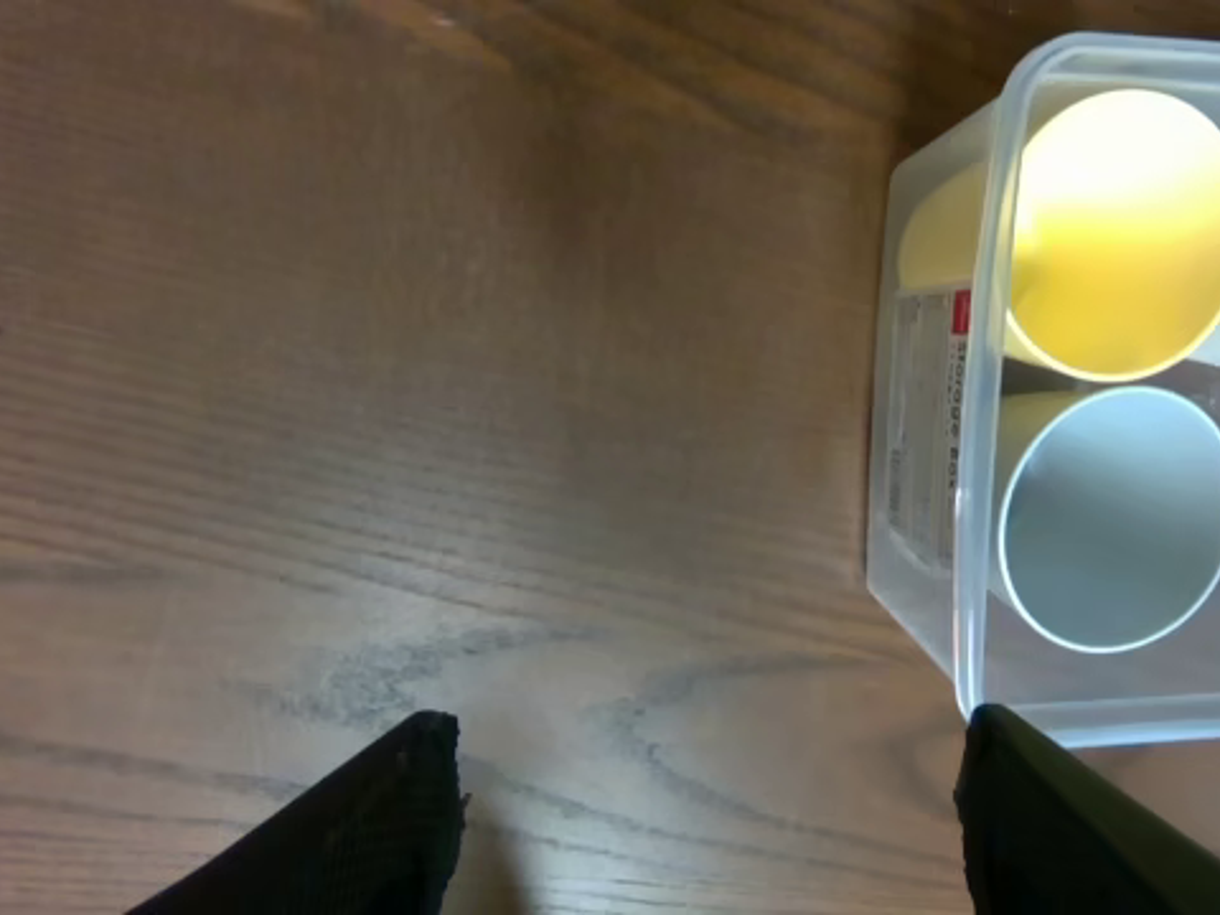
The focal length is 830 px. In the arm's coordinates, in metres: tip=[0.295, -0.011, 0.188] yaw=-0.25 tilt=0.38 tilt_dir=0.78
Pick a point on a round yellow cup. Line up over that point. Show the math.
Round yellow cup: at (1134, 207)
Going straight down, the gripper lands at: (575, 482)
Gap right in the image ≈ 0.166 m
Gap up in the image ≈ 0.091 m
Image right, in the arm's axes = (cos(yaw), sin(yaw)) = (cos(-0.25), sin(-0.25)) = (0.969, -0.247)
Image up, in the arm's axes = (-sin(yaw), cos(yaw)) = (0.247, 0.969)
Move = gap right × image right + gap up × image up = 0.166 × (0.969, -0.247) + 0.091 × (0.247, 0.969) = (0.183, 0.047) m
New position = tip + move = (0.295, -0.011) + (0.183, 0.047) = (0.478, 0.036) m
Distance to move = √(0.183² + 0.047²) = 0.189 m
Lined up before the move (within 0.02 m)? 0.189 ≥ 0.02, so no
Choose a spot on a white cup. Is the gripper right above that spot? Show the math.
White cup: at (1119, 479)
Going straight down, the gripper lands at: (575, 482)
Gap right in the image ≈ 0.173 m
Gap up in the image ≈ 0.006 m
Image right, in the arm's axes = (cos(yaw), sin(yaw)) = (cos(-0.25), sin(-0.25)) = (0.969, -0.247)
Image up, in the arm's axes = (-sin(yaw), cos(yaw)) = (0.247, 0.969)
Move = gap right × image right + gap up × image up = 0.173 × (0.969, -0.247) + 0.006 × (0.247, 0.969) = (0.169, -0.037) m
New position = tip + move = (0.295, -0.011) + (0.169, -0.037) = (0.464, -0.048) m
Distance to move = √(0.169² + (-0.037)²) = 0.173 m
Lined up (within 0.02 m)? 0.173 ≥ 0.02, so no
